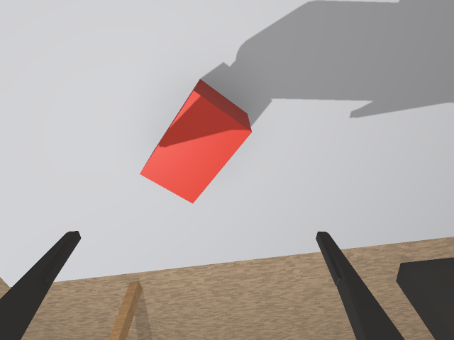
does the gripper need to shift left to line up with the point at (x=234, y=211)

no

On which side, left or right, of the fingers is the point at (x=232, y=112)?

right

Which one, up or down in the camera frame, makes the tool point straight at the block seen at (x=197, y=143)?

up

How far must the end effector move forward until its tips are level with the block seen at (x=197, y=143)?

approximately 6.5cm

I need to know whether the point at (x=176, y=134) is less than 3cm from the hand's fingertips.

no

